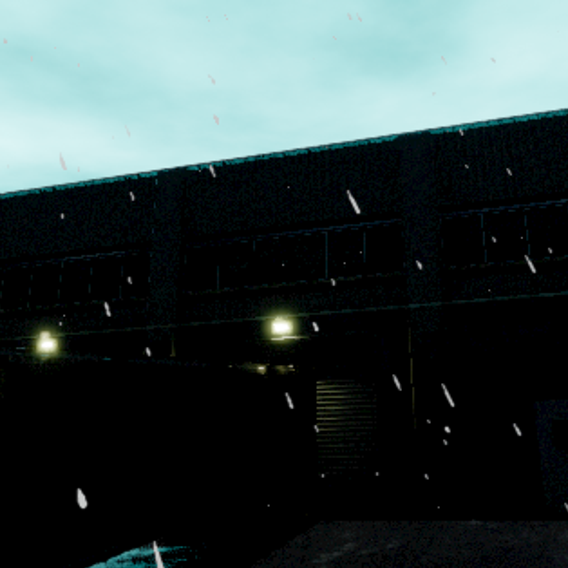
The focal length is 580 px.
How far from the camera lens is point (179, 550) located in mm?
13559

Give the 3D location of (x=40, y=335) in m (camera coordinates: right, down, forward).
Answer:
(-7.34, 1.41, 19.98)

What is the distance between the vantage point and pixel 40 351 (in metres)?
7.66

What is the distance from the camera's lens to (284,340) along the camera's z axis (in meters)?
17.3

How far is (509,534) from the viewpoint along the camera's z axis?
486 inches

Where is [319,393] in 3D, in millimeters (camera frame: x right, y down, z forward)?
(1100, 2907, 16510)

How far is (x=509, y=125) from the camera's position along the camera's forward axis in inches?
596

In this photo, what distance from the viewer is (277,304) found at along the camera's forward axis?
56.3ft

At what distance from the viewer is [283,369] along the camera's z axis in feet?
45.8

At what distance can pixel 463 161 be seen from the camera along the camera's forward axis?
15.5m

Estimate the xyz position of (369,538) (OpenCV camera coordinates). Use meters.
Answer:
(1.97, 5.37, 13.13)

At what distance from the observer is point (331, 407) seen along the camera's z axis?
16300 millimetres
